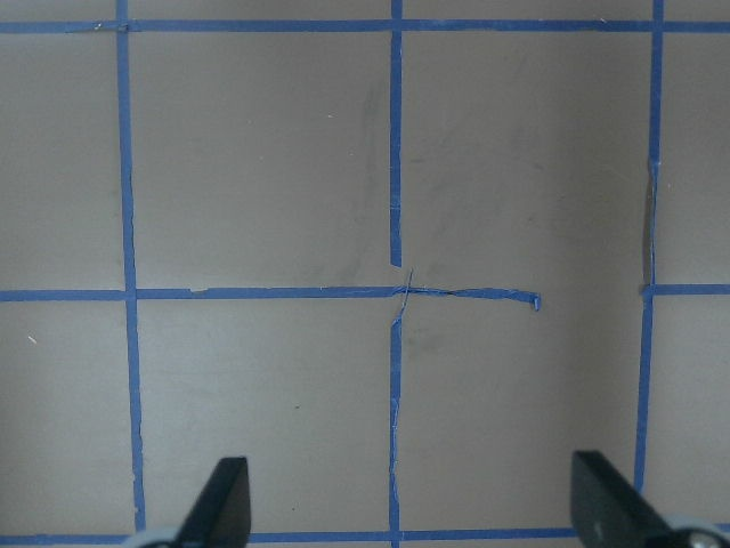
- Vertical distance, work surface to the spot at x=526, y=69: 0 cm
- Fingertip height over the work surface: 33 cm
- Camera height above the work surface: 49 cm
